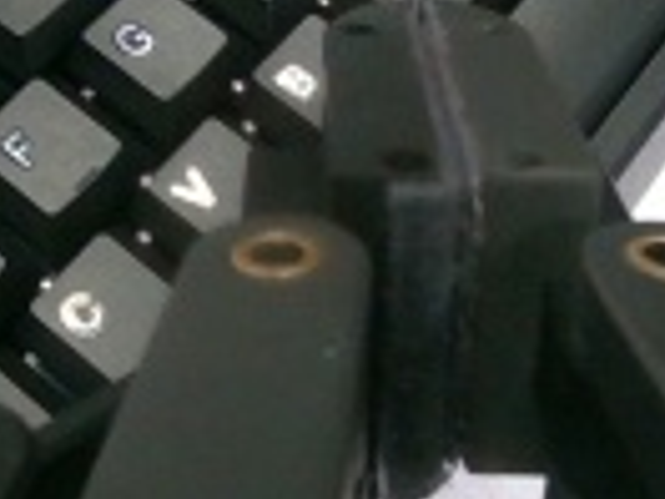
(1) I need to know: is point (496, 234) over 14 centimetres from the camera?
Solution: No.
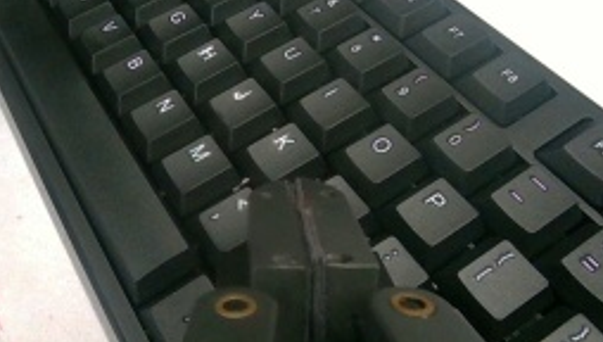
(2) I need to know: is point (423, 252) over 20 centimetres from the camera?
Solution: No.
